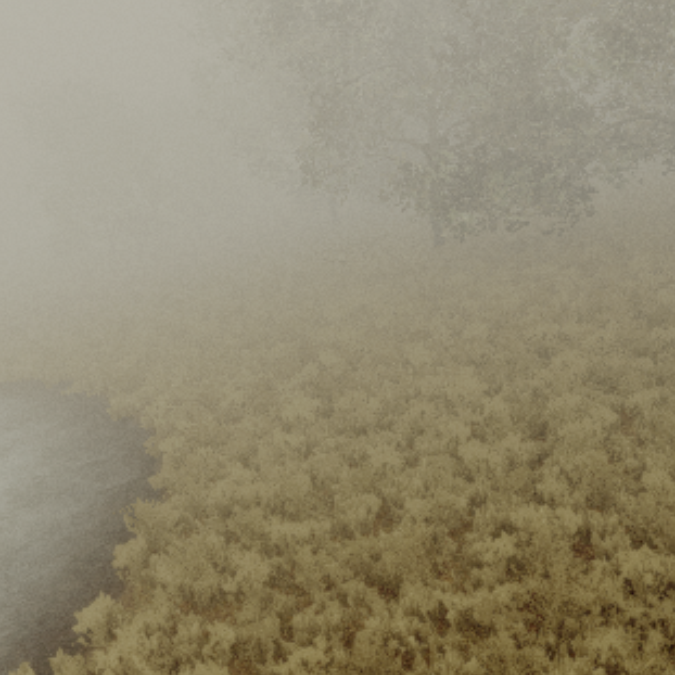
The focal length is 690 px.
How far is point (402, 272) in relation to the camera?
24.6 metres

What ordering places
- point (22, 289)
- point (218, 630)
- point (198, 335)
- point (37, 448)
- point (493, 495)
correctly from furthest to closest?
point (22, 289) → point (198, 335) → point (37, 448) → point (493, 495) → point (218, 630)

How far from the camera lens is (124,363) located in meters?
17.4

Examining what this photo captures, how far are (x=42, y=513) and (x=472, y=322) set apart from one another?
10.7 meters

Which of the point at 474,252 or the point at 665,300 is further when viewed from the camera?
the point at 474,252

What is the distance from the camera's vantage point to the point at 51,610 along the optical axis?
808 cm

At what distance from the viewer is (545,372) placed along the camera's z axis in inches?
495

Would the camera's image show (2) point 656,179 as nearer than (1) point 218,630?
No

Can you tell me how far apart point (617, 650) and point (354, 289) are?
16491 mm

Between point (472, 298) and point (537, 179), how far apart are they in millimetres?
5951

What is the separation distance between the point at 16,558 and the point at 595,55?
65.0 feet

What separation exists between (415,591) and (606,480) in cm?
309

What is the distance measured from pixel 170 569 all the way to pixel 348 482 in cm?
265

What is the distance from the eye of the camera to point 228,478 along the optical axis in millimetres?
10633

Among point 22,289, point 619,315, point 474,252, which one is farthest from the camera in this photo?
point 22,289

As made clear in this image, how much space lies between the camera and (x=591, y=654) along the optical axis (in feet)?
19.6

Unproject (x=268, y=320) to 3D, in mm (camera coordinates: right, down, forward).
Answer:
(-2176, -473, 20467)

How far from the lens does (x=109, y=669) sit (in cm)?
606

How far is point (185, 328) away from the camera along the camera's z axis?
68.7 feet

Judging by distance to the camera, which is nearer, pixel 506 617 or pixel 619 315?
pixel 506 617
